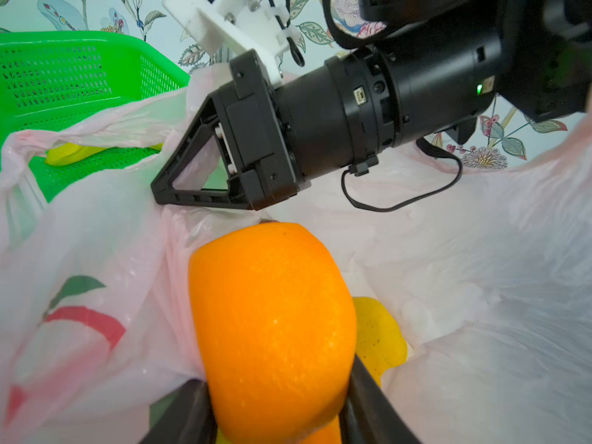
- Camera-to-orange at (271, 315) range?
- 0.072 meters
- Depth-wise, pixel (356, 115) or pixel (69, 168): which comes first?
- Pixel (356, 115)
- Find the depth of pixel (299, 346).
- 0.070 meters
